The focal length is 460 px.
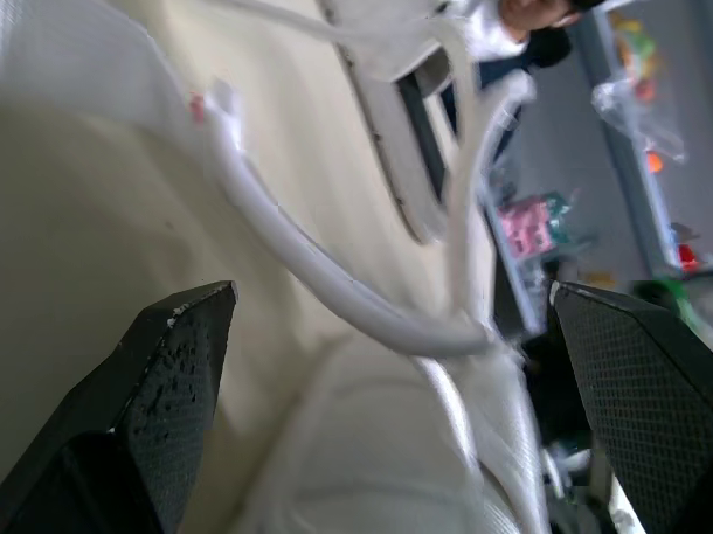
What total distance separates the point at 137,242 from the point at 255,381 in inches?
1.83

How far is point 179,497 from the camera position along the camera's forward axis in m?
0.07

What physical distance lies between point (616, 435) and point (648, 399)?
0.01 meters

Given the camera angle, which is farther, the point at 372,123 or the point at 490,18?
the point at 490,18

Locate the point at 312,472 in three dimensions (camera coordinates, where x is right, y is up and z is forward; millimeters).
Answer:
(-10, -45, 102)

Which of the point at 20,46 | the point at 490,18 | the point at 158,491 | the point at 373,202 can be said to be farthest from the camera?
the point at 490,18

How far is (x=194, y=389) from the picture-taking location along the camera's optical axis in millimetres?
77

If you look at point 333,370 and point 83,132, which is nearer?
point 83,132

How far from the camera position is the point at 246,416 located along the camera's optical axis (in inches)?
4.50

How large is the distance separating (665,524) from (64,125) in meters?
0.13

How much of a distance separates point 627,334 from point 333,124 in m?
0.22

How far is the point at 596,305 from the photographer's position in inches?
3.36

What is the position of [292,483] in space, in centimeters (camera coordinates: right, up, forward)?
(-1.4, -4.7, 10.0)

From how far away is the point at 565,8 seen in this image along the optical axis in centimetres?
92.2

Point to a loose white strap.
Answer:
(317, 274)

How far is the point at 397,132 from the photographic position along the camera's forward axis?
1.047 feet

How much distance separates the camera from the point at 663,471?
66 millimetres

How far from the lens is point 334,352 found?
0.541 ft
